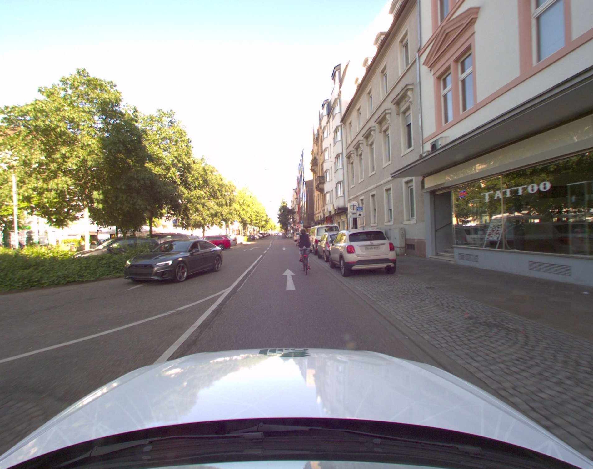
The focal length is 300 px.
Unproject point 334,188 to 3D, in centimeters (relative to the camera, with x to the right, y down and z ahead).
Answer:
(429, -525, 3550)

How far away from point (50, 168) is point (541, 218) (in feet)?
71.3

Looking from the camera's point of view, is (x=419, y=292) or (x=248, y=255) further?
(x=248, y=255)

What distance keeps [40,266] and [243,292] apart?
7.23m

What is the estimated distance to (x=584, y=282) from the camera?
6.83 meters

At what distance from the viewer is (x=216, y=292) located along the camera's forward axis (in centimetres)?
767

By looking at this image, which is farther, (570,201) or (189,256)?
(570,201)

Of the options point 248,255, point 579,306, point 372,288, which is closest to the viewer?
point 579,306

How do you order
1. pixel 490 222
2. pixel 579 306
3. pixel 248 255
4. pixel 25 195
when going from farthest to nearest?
pixel 248 255 > pixel 25 195 > pixel 490 222 > pixel 579 306

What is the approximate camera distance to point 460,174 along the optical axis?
10.8m

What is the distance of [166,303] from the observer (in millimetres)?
6607

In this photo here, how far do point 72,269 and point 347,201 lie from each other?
23431 millimetres

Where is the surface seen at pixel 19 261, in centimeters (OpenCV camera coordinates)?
(-872, 85, 902)

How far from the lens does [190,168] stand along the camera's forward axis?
22673 mm

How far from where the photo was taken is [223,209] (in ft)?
125

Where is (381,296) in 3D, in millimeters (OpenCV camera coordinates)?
(1924, 1401, 7064)

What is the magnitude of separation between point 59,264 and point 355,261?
10.1 metres

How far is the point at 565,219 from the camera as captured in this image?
13.1 meters

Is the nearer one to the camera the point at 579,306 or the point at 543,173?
the point at 579,306

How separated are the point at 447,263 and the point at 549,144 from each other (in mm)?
5243

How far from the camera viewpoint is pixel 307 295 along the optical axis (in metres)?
7.29

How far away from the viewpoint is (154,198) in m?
17.2

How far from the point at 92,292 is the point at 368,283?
7.62 meters
